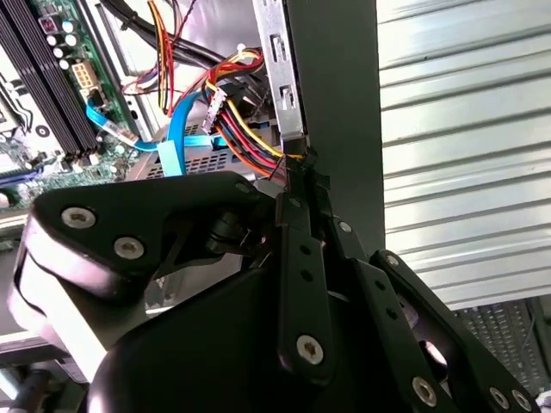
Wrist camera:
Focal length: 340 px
How far off is the spot at (x=453, y=138) from whoever took this picture?
36.6 cm.
Work out how far the spot at (x=115, y=21) is from the spot at (x=65, y=101).
8.5 cm.
At what distance from the camera does the spot at (x=65, y=101) appear?
30.4 cm.
distance camera the spot at (x=73, y=222)
6.8 cm.
What's the z-distance of the spot at (x=332, y=120) from the camera?
16.5 cm.
Okay, the spot at (x=486, y=196) versus the spot at (x=115, y=21): which one's closer to the camera?
The spot at (x=115, y=21).
